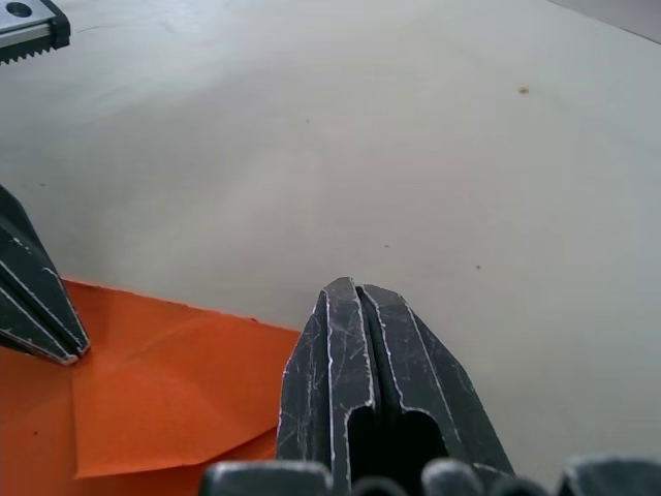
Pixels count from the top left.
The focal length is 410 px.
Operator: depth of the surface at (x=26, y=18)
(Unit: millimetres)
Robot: I'd estimate 125 mm.
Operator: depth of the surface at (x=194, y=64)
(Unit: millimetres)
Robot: I'd estimate 190 mm.
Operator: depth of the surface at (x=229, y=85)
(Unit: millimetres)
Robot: I'd estimate 179 mm.
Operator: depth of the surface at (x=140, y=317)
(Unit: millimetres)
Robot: I'd estimate 108 mm.
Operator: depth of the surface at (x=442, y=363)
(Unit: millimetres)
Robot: I'd estimate 67 mm.
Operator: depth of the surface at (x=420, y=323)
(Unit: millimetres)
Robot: I'd estimate 74 mm.
